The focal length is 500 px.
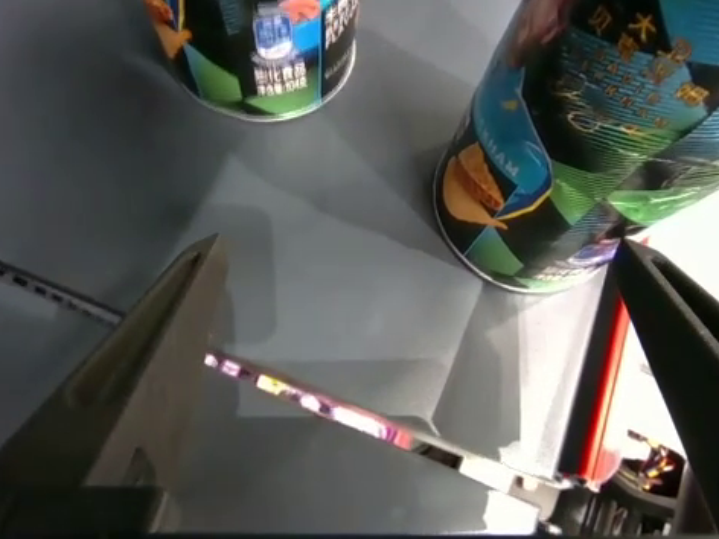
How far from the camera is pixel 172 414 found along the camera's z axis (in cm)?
9.6

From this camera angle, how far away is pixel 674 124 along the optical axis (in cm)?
8.8

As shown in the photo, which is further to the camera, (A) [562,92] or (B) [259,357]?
(B) [259,357]

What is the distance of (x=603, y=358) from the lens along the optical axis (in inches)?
6.51

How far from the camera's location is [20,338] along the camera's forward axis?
0.503 ft

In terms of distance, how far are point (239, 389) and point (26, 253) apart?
3.12 inches

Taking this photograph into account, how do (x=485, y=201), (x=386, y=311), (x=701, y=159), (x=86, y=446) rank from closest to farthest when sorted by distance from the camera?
(x=86, y=446) → (x=701, y=159) → (x=485, y=201) → (x=386, y=311)

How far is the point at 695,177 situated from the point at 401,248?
0.089 m

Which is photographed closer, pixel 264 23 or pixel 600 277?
pixel 264 23

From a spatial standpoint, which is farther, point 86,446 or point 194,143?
point 194,143

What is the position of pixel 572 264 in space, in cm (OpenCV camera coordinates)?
(6.2, -0.1, 14.4)

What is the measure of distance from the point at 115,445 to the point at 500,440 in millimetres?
113

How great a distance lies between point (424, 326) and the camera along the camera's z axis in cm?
16.1

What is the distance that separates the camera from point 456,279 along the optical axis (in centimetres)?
16.7

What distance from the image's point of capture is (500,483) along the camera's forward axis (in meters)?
0.147

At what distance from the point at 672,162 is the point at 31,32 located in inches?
8.22

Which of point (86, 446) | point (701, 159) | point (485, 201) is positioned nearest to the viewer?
point (86, 446)

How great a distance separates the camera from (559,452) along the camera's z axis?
154mm

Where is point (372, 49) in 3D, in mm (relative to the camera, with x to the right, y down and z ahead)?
(5, -84, 195)

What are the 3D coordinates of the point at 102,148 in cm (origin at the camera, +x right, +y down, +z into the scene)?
(-8.6, -4.0, 17.4)

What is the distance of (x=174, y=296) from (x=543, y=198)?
0.087 metres

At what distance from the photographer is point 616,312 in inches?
6.75

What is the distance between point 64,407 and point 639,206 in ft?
0.391
